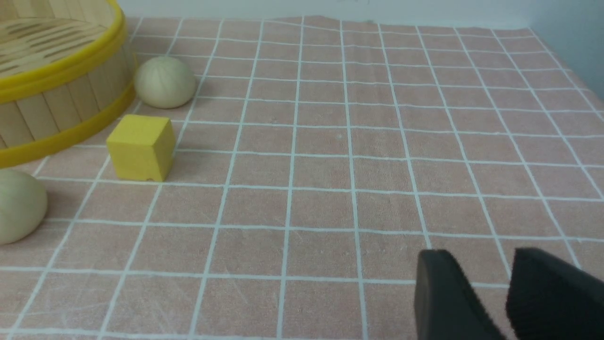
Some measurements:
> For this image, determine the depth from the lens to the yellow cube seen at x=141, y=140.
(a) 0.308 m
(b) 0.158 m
a
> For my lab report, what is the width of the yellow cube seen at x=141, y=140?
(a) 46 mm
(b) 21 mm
a
